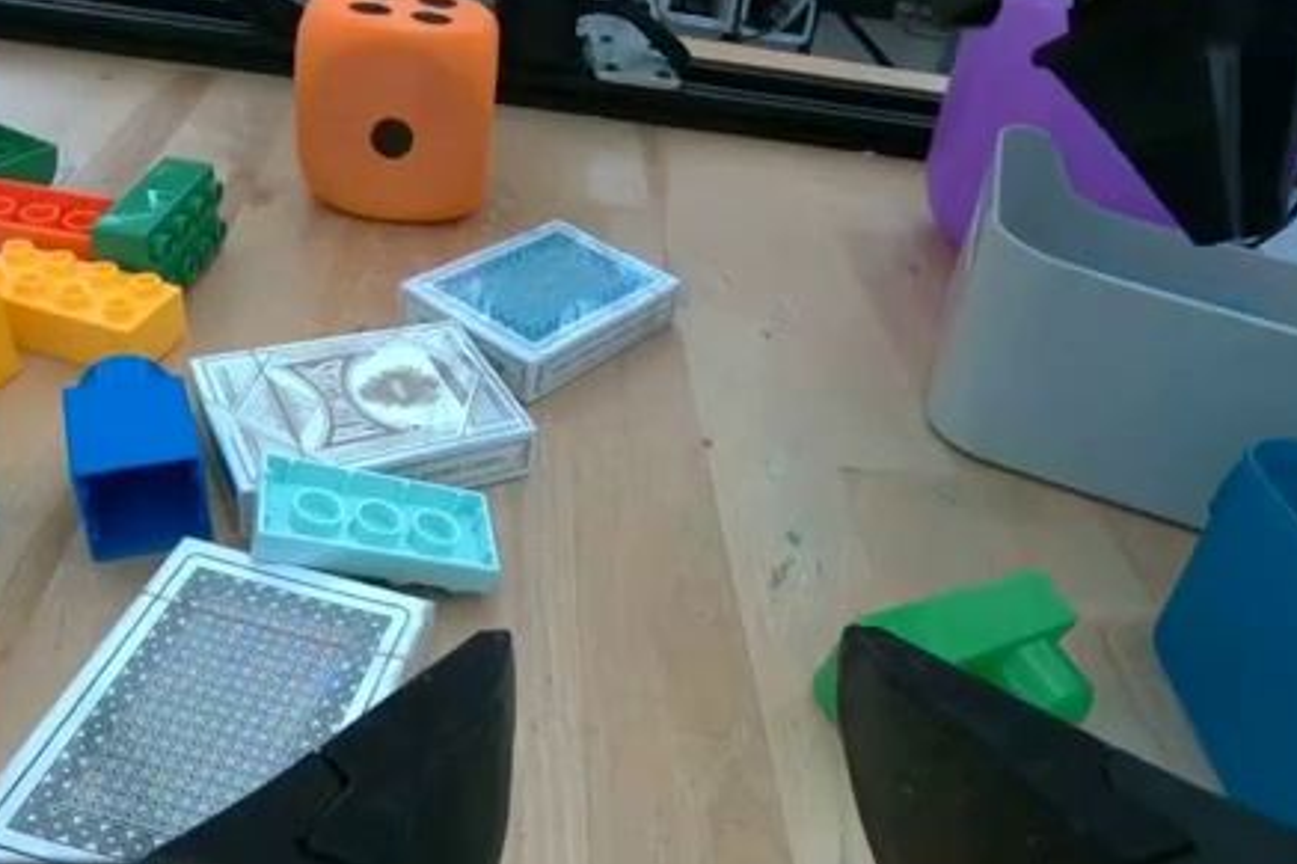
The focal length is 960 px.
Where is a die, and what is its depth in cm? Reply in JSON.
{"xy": [393, 75], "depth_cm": 37.9}
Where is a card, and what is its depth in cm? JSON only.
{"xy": [250, 657], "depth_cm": 21.9}
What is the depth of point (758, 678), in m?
0.259
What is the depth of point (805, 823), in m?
0.228
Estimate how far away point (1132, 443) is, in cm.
32.3
